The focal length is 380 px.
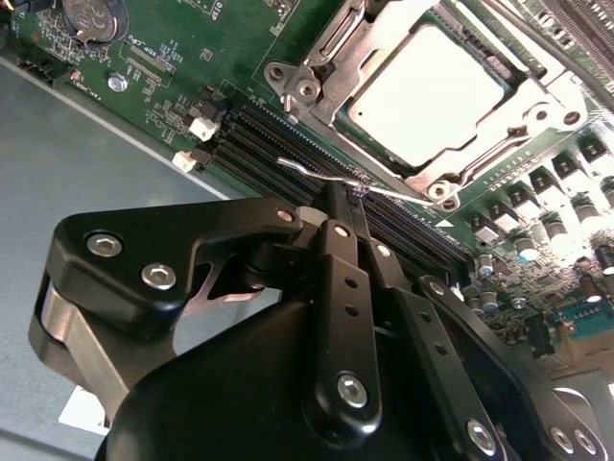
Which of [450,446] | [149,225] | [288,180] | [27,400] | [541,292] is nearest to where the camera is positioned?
[450,446]

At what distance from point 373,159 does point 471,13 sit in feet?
0.196

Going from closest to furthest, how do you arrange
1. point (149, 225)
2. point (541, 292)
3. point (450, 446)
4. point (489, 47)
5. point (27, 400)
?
point (450, 446) → point (149, 225) → point (27, 400) → point (489, 47) → point (541, 292)

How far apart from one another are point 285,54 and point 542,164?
111 mm

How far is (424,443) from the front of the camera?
0.067 meters

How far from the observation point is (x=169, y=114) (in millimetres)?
166

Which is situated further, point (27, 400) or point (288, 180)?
point (288, 180)

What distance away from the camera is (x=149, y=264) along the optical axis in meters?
0.074

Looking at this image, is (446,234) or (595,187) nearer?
(595,187)

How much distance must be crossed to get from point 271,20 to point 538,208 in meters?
0.130

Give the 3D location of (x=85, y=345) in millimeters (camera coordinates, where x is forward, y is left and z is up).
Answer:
(69, 40, -21)

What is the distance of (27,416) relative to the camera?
0.102m

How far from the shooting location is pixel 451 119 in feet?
0.451

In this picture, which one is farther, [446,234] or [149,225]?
[446,234]

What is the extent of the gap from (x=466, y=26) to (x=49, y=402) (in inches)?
6.67

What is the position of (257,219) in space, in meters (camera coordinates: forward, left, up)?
(0.105, 0.013, 0.002)

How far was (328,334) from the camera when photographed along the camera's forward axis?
0.240ft

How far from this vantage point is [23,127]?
14.5 centimetres

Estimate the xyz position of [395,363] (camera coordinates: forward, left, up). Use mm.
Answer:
(84, -20, -30)

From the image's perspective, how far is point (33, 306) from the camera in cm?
11.6

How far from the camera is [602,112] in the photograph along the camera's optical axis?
0.439ft

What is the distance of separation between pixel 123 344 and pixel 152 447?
24 mm

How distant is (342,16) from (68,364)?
12.3 cm
